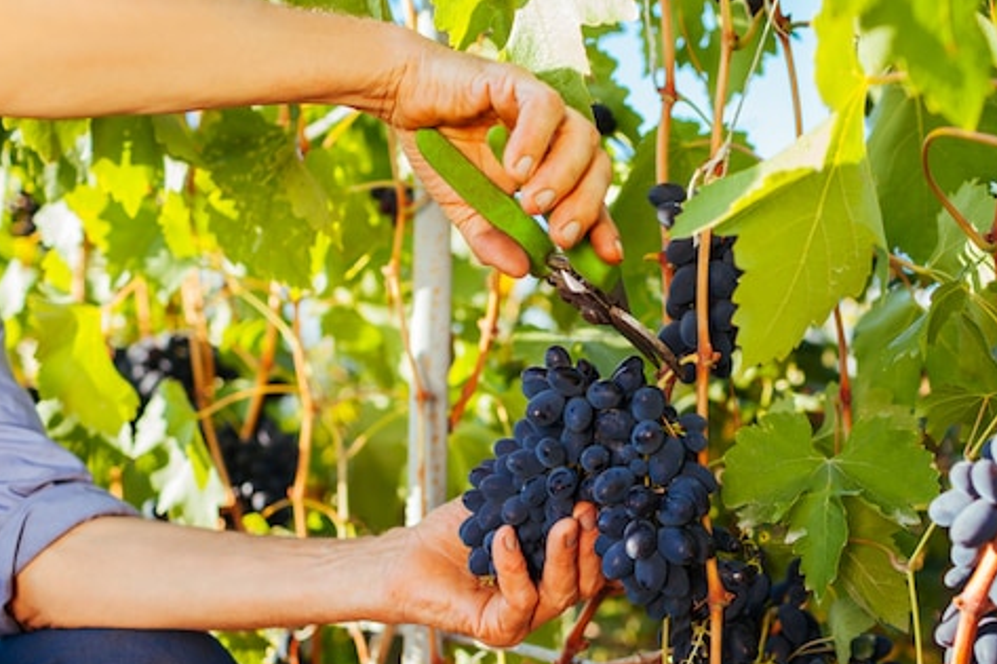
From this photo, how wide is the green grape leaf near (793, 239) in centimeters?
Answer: 12.9 cm
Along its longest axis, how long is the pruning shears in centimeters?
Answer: 19.6 cm
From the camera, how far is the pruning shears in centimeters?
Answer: 108.6 cm
